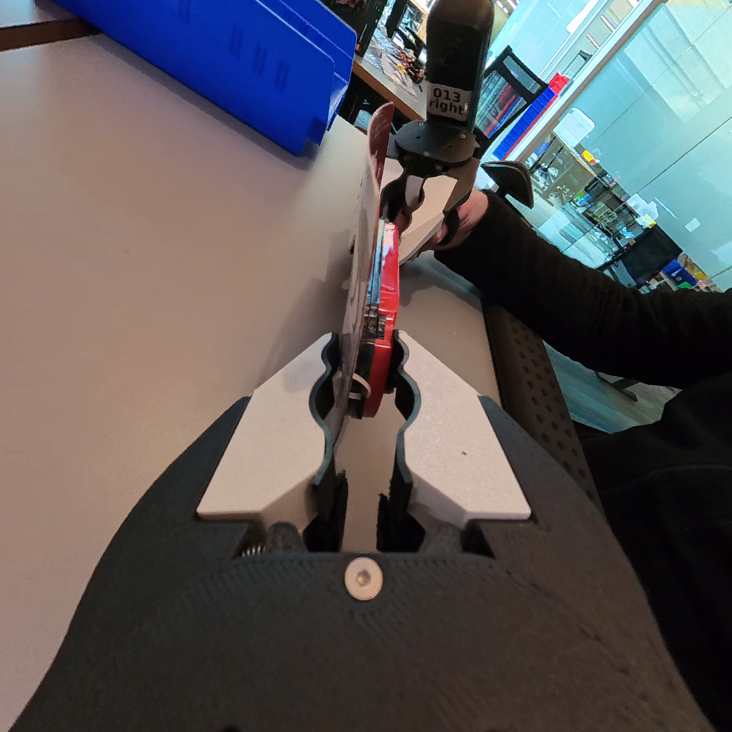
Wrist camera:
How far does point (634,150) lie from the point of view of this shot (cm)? Approximately 230.2 cm
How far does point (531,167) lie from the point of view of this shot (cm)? Approximately 402.5 cm
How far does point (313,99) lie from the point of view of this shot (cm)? Approximately 32.7 cm
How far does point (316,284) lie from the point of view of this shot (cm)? Approximately 28.0 cm
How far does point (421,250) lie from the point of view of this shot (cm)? Approximately 31.0 cm
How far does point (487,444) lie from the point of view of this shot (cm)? Approximately 7.7 cm
